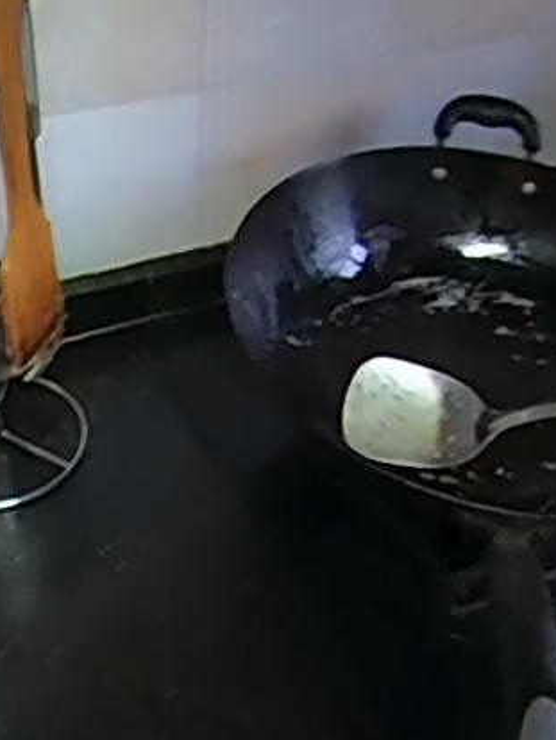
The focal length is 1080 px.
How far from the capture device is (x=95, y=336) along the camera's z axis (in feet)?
2.94

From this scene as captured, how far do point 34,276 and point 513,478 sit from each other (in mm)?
337

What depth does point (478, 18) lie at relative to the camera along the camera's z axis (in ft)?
4.07

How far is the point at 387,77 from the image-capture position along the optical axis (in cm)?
141.0

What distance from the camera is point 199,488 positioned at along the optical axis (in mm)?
782

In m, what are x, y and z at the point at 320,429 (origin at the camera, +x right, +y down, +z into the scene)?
(0.028, 0.039, 0.705)

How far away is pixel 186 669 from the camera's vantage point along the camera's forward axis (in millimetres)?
669

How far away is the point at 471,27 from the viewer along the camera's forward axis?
1.26 m

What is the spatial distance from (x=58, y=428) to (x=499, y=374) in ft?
1.10

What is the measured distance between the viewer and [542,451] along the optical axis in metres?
0.73

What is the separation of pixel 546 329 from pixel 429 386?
0.12 metres

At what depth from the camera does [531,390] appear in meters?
0.82

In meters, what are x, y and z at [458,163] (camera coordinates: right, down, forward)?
(0.139, -0.159, 0.832)

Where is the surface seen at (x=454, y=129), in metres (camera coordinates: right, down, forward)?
(0.138, -0.188, 0.847)

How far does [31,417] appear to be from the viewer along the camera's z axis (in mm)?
815
